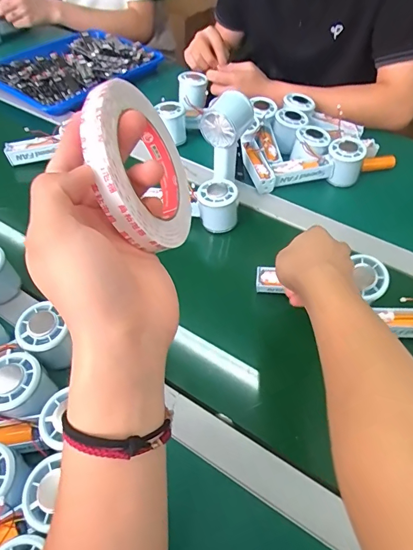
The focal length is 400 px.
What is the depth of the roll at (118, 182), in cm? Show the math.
Edge pixels: (106, 80), (162, 251)
Real size ≈ 12.3 cm
Size in the image = √((162 − 106)² + (251 − 80)²) = 180 px
Distance from the camera = focal length × real size ÷ size in the image = 400 × 12.3 ÷ 180 = 27.3 cm
